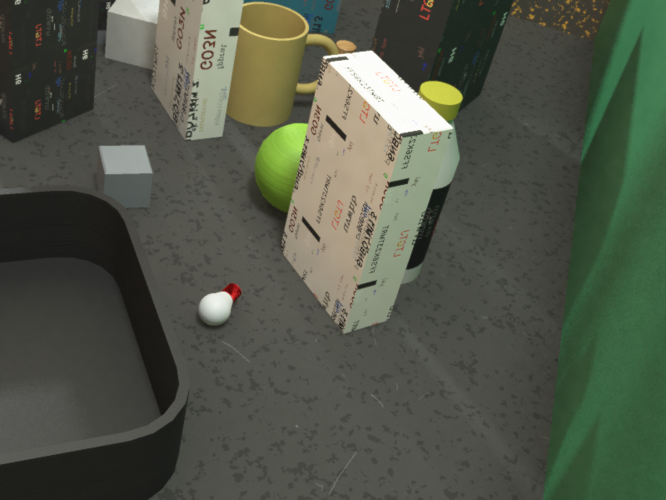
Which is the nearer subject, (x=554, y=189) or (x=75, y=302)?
(x=75, y=302)

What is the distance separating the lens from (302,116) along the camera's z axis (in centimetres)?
88.6

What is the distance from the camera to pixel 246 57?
0.818 metres

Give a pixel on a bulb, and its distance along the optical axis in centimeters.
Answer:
(218, 305), 64.5 centimeters

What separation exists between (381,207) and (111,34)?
1.304 ft

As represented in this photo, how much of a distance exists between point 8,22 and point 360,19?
0.462 meters

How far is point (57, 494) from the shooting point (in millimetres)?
503

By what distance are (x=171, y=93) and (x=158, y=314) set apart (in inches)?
12.39

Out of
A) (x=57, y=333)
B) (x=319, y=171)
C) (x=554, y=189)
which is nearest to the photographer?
(x=57, y=333)

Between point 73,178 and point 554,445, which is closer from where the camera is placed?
point 554,445

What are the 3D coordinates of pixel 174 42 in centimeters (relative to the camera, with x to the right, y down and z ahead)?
(-13.4, -17.4, 80.1)

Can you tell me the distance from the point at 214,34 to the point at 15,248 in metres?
0.235

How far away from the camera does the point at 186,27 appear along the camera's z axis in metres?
0.773

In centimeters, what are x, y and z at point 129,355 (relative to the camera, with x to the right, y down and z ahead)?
(-13.2, 6.8, 61.8)

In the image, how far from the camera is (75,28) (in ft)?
2.474

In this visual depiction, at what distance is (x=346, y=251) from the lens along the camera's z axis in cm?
65.1

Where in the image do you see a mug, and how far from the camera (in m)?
(270, 63), 0.817 m

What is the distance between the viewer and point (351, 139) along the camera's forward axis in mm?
618

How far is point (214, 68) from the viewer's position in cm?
78.1
